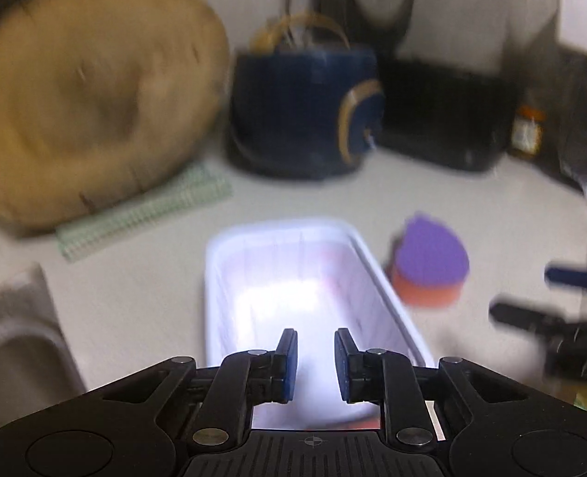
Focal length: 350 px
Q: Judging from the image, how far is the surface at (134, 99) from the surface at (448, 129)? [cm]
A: 46.0
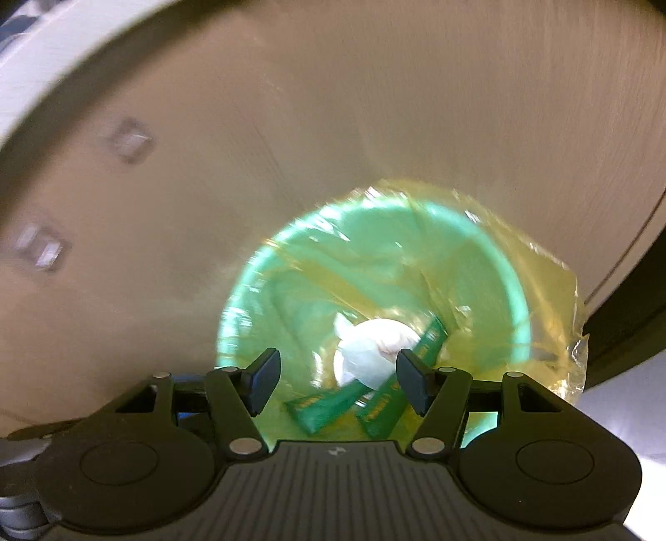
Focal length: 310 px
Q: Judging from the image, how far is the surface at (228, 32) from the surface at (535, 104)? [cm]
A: 29.6
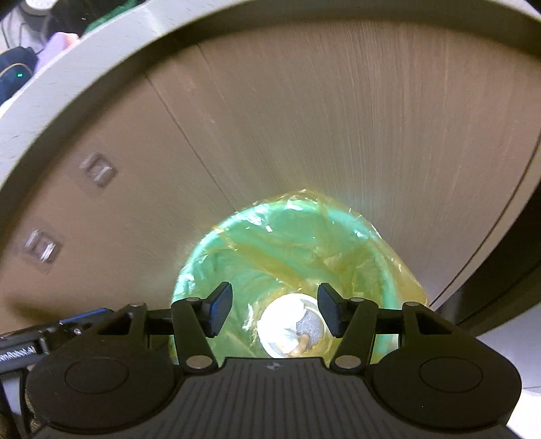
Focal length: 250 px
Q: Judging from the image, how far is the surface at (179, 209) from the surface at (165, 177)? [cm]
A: 6.1
